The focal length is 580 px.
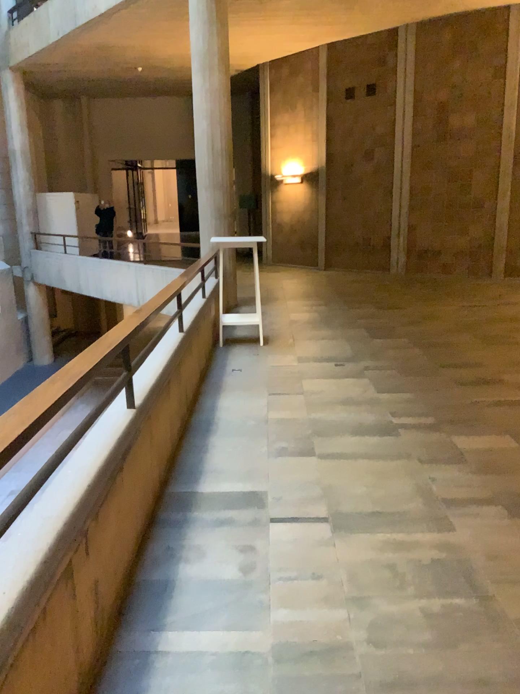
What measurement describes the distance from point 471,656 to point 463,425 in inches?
86.5

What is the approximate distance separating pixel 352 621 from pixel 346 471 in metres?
1.24

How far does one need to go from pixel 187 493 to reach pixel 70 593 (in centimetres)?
142

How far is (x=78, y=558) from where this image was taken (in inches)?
73.9

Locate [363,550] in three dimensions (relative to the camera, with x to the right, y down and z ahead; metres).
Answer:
(0.47, 0.96, 2.62)

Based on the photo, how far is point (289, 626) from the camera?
2160 mm

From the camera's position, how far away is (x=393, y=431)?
3945 millimetres

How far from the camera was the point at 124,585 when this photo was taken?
2373mm

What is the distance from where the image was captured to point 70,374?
2.11 m

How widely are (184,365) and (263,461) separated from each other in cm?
108

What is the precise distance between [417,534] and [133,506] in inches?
52.8

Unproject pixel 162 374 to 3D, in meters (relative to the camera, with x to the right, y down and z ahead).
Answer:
(-0.59, 0.21, 3.55)

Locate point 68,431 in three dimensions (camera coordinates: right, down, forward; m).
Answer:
(-0.67, 0.32, 2.02)

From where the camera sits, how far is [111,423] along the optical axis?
2.61 metres

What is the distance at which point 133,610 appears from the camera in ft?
7.40

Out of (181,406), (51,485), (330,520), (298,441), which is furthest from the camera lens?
(181,406)

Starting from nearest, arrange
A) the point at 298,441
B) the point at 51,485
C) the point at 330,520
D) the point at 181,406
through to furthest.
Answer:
the point at 51,485 → the point at 330,520 → the point at 298,441 → the point at 181,406

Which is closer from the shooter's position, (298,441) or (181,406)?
(298,441)

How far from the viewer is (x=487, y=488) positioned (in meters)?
3.15

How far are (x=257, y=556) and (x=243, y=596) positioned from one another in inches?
11.1

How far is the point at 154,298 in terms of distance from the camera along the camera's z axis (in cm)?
343

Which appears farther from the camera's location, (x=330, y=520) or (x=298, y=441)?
(x=298, y=441)
